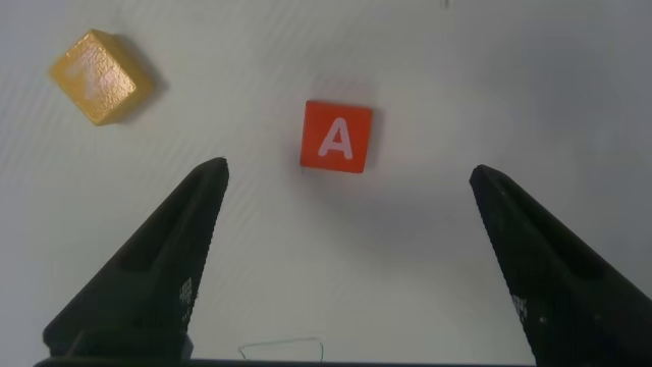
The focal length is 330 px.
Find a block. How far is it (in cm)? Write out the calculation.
Position in the image: (98, 74)
Edges: (73, 102), (129, 55)
Span in the image = sqrt((129 - 73)**2 + (102 - 55)**2) = 73 px
Real span ~ 3.2 cm
Distance from the camera = focal length * real span / span in the image = 330 * 3.2 / 73 = 14.5 cm
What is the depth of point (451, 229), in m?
0.178
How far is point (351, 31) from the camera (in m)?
0.150
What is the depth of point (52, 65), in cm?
14.1
